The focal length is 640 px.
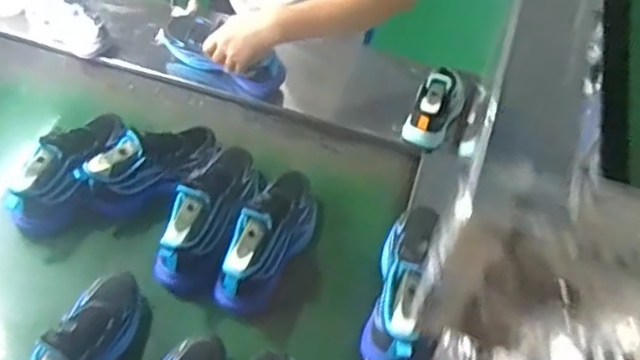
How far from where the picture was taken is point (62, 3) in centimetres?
128.6

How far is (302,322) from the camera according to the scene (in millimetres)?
992

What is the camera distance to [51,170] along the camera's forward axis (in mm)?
968

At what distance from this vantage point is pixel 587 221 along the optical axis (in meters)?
0.278

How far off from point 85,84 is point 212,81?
27.2 cm

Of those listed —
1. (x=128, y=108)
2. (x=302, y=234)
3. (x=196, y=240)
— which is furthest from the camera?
(x=128, y=108)

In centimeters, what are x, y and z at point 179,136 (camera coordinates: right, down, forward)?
(-24.8, -7.6, 107.9)

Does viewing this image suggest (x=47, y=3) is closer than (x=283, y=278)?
No

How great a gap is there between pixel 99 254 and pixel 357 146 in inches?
20.28

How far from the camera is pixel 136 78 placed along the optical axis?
4.205 feet

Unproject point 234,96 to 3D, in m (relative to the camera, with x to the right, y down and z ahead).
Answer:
(-0.172, -0.165, 1.233)

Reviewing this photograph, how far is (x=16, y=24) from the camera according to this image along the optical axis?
1.320 m

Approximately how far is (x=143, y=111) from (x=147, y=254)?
0.323m

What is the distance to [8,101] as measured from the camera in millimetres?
1201

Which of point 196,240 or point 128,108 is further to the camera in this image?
point 128,108

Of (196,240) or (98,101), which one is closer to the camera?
(196,240)

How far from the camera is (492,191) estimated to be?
11.17 inches

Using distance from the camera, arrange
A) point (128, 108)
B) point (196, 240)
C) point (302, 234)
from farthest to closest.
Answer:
point (128, 108) → point (302, 234) → point (196, 240)

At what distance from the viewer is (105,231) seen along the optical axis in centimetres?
103.6

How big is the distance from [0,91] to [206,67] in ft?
1.414

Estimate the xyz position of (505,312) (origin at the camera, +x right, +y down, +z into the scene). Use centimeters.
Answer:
(8.4, 6.1, 31.8)

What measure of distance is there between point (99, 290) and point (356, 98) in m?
0.799

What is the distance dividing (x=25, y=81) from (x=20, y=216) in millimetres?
397
